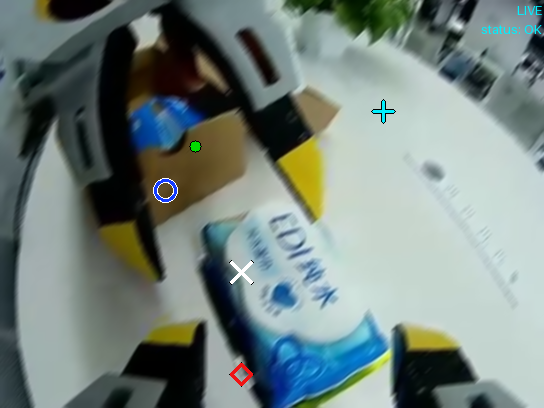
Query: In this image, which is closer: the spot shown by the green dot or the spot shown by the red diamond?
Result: The spot shown by the red diamond
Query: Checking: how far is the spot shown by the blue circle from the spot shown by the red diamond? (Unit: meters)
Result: ~0.169 m
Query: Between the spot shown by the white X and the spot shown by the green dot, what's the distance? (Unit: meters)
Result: ~0.117 m
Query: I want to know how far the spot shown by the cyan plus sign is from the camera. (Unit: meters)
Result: ~0.433 m
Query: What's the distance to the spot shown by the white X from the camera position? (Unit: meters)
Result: ~0.153 m
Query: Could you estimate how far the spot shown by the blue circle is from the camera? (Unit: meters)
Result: ~0.218 m
